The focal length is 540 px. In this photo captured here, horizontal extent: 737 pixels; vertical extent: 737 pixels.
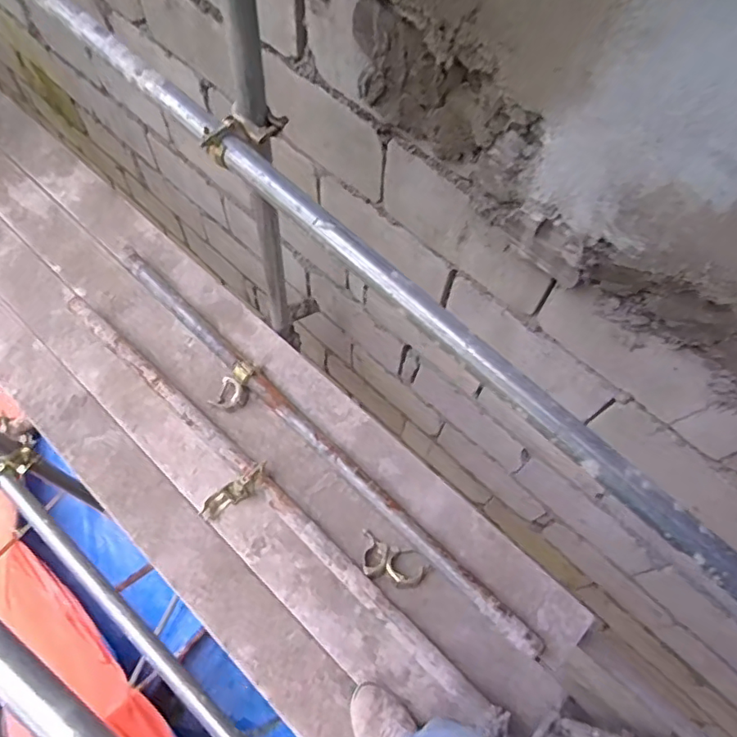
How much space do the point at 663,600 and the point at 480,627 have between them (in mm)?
612

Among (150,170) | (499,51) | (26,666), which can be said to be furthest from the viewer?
(150,170)

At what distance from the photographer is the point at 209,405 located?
1428 mm

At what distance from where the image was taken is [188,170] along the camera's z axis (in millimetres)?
1939

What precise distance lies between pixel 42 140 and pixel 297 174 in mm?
1168

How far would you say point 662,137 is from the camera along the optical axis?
1.975 feet

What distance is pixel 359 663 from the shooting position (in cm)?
119.6

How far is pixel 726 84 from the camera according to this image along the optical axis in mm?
529

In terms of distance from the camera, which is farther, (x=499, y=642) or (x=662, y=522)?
(x=499, y=642)

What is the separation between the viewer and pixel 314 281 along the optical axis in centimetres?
176.8

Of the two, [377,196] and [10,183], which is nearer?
[377,196]

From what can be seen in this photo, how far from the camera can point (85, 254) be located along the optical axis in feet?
5.528

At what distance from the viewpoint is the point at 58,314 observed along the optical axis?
158.2 centimetres

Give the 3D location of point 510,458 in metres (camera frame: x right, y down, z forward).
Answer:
(0.418, 0.266, 1.597)

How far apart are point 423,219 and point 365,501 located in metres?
0.681

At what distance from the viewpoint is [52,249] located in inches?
66.52

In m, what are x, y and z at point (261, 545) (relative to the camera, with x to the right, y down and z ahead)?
(-0.255, 0.424, 1.297)

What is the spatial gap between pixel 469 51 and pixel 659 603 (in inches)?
59.48

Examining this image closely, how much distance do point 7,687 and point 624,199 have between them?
882 millimetres

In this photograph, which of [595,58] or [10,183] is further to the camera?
[10,183]

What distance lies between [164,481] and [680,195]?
1242 millimetres

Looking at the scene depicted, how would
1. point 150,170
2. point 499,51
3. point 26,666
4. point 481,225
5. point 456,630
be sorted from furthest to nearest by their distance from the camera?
1. point 150,170
2. point 456,630
3. point 481,225
4. point 499,51
5. point 26,666

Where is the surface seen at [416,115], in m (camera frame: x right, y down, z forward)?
(0.081, -0.426, 0.913)
